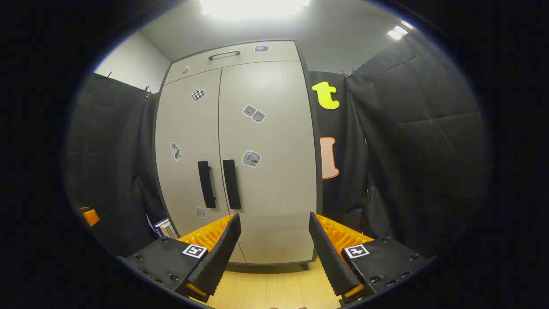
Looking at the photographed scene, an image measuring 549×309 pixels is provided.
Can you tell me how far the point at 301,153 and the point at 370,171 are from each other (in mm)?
717

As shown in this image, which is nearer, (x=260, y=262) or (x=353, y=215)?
(x=260, y=262)

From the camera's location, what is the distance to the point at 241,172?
1.153ft

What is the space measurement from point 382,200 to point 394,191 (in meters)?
0.144

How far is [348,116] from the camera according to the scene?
90.6cm

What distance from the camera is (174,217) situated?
356 millimetres

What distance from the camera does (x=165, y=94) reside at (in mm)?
350

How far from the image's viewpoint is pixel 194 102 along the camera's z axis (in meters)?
0.349

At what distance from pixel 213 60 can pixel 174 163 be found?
0.411 meters

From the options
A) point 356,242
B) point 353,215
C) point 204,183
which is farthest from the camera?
point 353,215

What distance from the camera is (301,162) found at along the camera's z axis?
350 mm

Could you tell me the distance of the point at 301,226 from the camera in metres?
0.353

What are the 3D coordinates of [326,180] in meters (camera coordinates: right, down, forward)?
(0.377, 0.210, 0.949)

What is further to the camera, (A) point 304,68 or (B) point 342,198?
(B) point 342,198

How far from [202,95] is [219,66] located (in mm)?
131

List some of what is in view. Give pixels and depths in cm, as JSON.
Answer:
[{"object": "tall pale double-door shoe cabinet", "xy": [257, 170], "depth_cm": 35.1}]

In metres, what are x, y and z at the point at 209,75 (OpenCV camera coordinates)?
(-0.212, -0.290, 0.351)

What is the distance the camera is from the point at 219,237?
0.087 m
